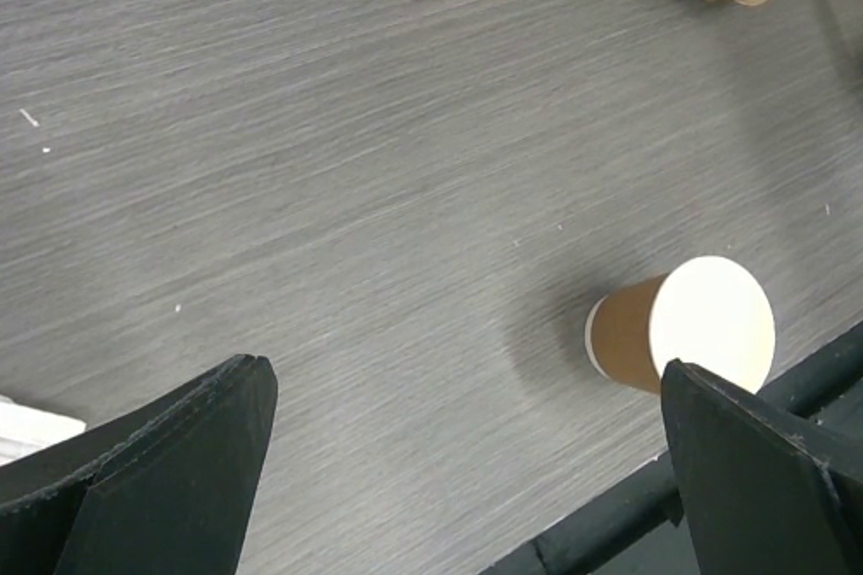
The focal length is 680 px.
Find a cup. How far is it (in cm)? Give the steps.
Location: (705, 315)
Endpoints: (585, 327), (773, 323)
Span in pixels = sqrt((773 - 585)**2 + (327 - 323)**2) = 188 px
Real span ~ 11.4 cm
Depth = focal length * real span / span in pixels = 680 * 11.4 / 188 = 41.2 cm
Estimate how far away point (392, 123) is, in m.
0.412
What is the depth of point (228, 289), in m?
0.369
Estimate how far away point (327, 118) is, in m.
0.397
